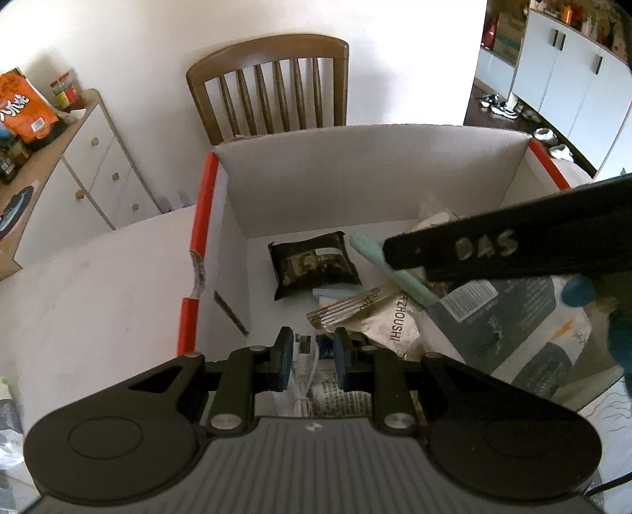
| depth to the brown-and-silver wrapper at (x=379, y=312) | 7 in. |
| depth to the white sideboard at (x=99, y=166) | 24 in. |
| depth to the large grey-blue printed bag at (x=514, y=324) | 5 in. |
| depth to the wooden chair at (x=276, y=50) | 26 in. |
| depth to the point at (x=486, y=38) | 64 in. |
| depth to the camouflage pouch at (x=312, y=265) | 9 in. |
